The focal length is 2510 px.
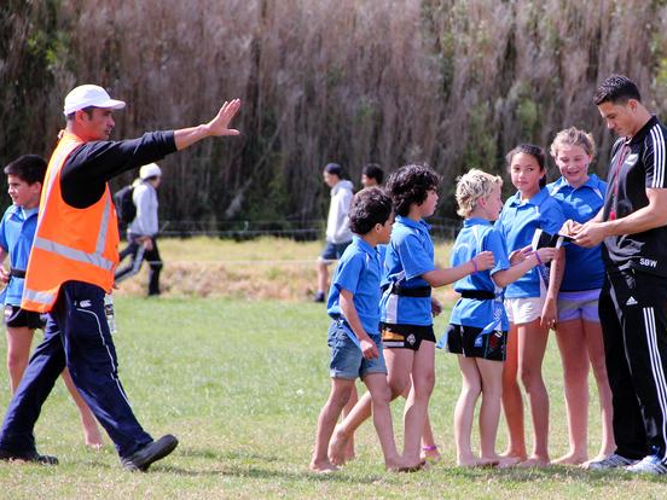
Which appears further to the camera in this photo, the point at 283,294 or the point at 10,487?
the point at 283,294

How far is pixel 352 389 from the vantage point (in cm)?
1566

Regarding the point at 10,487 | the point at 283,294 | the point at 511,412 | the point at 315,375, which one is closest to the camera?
the point at 10,487

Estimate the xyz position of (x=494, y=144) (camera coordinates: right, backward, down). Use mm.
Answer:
(3166, -49240, -2075)

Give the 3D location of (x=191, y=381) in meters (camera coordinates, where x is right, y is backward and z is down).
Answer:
(-1.35, -23.91, 1.25)

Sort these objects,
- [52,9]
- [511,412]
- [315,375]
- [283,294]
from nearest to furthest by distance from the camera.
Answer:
[511,412] → [315,375] → [283,294] → [52,9]

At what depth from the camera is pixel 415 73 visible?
49.0 m

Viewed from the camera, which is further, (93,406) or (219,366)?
(219,366)

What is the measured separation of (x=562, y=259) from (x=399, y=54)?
33.7 metres

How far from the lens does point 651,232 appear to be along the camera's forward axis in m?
14.5

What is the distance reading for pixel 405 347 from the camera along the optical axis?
15147mm

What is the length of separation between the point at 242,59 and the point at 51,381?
1301 inches

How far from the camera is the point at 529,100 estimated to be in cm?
4955

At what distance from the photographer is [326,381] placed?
24000mm

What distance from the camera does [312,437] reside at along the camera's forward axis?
18391mm

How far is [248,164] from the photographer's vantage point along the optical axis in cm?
4972

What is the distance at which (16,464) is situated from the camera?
1478cm

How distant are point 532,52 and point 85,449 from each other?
3397 centimetres

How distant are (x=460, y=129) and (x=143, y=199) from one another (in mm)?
14053

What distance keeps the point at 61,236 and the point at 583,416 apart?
12.4 ft

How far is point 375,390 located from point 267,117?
113 ft

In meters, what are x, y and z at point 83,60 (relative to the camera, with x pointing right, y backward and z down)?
(-4.61, -46.39, -3.49)

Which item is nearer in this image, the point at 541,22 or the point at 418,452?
the point at 418,452
